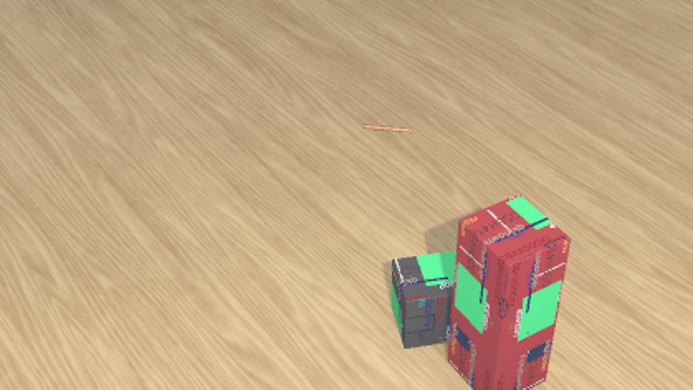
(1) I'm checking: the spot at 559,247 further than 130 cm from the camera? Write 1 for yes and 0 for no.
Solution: 0
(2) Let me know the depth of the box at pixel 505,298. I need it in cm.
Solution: 87.1
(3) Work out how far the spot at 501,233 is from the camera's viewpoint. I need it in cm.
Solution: 87.8
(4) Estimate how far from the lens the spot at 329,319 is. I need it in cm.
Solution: 106.8
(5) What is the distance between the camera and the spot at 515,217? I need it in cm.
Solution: 89.5
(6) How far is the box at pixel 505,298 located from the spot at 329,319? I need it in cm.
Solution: 25.8
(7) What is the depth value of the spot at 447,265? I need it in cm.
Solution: 102.8
